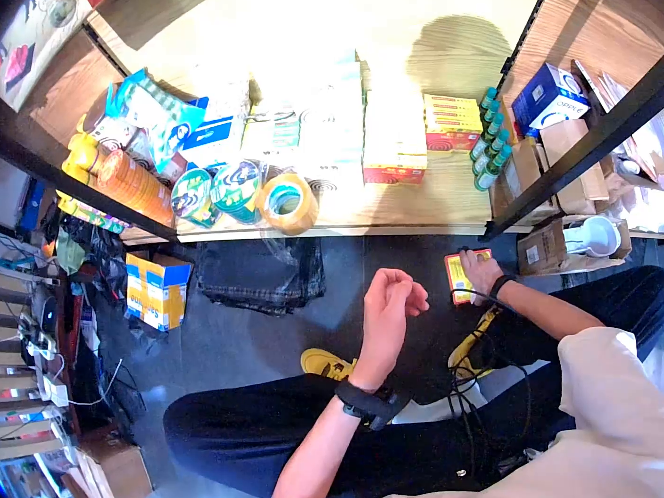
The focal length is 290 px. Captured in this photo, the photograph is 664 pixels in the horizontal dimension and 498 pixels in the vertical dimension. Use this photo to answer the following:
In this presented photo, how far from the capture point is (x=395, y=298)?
0.341 m

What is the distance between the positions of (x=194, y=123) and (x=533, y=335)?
3.058 feet

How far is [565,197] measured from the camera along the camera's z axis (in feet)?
1.481

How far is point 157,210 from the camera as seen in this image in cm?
73.2

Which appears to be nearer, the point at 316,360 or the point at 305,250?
the point at 316,360

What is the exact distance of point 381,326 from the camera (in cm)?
32.8

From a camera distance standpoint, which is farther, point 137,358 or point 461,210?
point 137,358

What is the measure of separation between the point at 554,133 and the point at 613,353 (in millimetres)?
519

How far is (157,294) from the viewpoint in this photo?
2.465ft

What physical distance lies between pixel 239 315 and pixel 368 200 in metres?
0.494

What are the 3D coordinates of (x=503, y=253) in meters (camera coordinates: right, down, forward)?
(0.477, 0.010, 0.715)

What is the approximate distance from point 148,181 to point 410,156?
69.4 centimetres

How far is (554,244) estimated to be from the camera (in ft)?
1.640

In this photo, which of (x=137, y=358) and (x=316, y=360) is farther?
(x=137, y=358)

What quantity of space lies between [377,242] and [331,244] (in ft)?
0.405

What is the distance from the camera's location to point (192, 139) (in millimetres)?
600

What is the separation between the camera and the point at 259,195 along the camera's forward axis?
636 millimetres

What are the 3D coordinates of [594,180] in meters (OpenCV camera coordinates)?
(0.514, -0.150, 0.392)

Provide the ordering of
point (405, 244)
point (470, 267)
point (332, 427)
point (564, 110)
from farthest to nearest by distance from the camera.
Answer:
point (405, 244) > point (470, 267) > point (564, 110) > point (332, 427)

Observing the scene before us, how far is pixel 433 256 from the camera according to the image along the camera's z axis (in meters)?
0.750

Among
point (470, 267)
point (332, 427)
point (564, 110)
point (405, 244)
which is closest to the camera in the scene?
point (332, 427)

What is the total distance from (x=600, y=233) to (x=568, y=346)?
37.9 centimetres

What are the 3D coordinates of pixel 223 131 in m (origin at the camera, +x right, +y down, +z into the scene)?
(-0.254, -0.263, 0.589)
